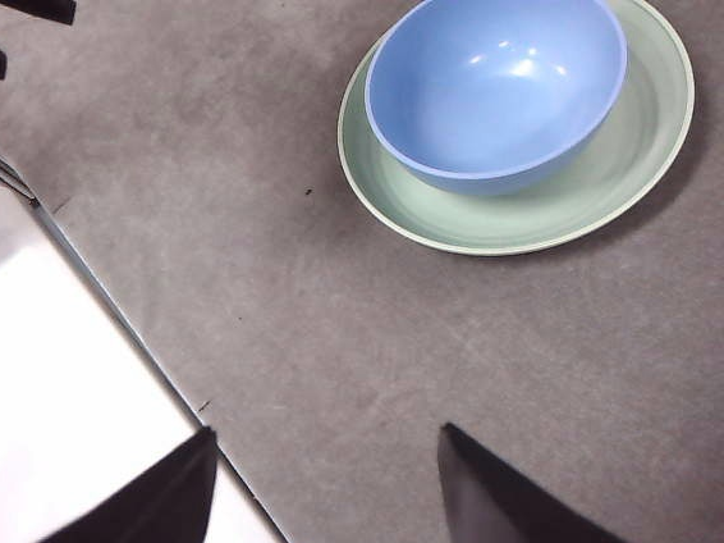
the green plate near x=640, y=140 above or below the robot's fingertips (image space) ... Above.
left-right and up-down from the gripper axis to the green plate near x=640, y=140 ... Right: 0.177 meters / up: 0.041 meters.
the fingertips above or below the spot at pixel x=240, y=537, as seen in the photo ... Above.
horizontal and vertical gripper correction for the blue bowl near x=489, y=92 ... Right: 0.103 meters / up: 0.065 meters.
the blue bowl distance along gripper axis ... 0.283 meters.
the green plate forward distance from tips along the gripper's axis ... 0.233 meters.
